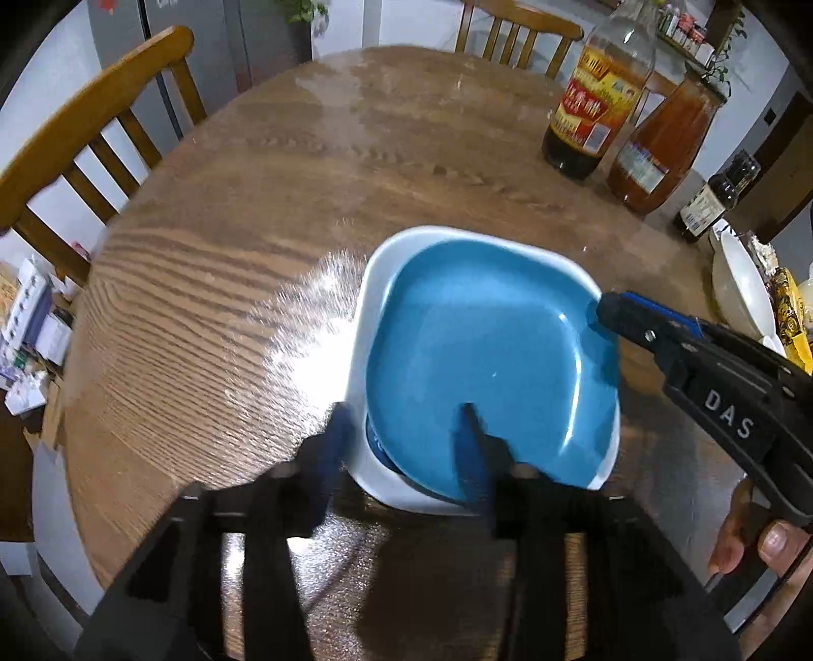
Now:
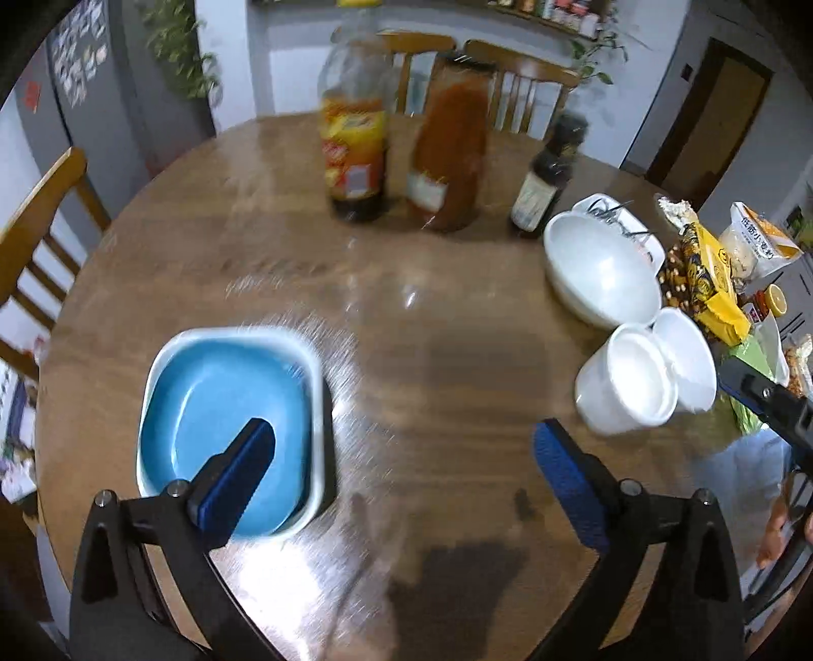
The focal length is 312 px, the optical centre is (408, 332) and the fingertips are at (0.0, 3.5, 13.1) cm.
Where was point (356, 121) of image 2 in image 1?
[622, 87]
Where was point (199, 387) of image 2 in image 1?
[455, 297]
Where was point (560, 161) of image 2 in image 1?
[733, 188]
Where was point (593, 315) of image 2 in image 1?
[747, 322]
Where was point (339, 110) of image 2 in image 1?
[609, 71]
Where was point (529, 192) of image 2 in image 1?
[704, 204]
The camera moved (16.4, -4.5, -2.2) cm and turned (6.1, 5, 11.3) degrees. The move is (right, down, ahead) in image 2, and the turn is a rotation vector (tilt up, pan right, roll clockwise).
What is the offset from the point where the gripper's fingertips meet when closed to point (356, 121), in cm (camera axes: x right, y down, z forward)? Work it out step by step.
Same point in image 1: (622, 87)
Lens distortion: too large to triangulate
Depth by eye ≈ 20.5 cm
Right of the camera ≈ -4.1 cm
Down from the camera ≈ -16.8 cm
Offset = (right, down, depth) − fingertips = (-4.1, -16.8, 20.5) − (0.0, 3.5, 13.1) = (-4.1, -20.3, 7.4) cm
Is that point where the fingertips would close? no
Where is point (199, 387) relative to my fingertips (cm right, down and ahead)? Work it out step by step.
Same point in image 1: (455, 297)
Lens distortion: too large to triangulate
Depth by eye ≈ 19.2 cm
Right of the camera ≈ -15.5 cm
Down from the camera ≈ 4.1 cm
Offset = (right, down, depth) − fingertips = (-15.5, 4.1, 19.2) − (0.0, 3.5, 13.1) = (-15.5, 0.6, 6.1) cm
Is that point where the fingertips would close? no
